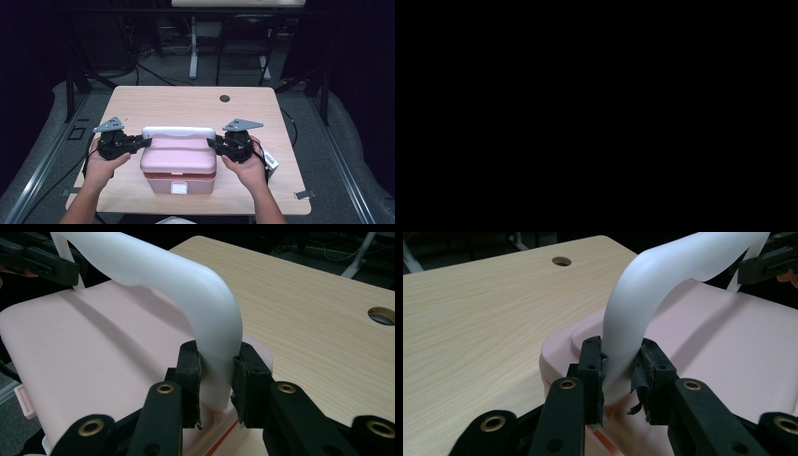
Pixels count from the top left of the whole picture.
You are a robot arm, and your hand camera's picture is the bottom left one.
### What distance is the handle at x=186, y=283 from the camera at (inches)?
3.2 inches

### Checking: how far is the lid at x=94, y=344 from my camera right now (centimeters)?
16.5 centimeters

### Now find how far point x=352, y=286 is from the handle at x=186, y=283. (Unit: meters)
0.482 meters

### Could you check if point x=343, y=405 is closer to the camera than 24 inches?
yes

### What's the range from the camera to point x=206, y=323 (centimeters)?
8.3 centimeters

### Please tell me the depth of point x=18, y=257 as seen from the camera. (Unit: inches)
7.0 inches

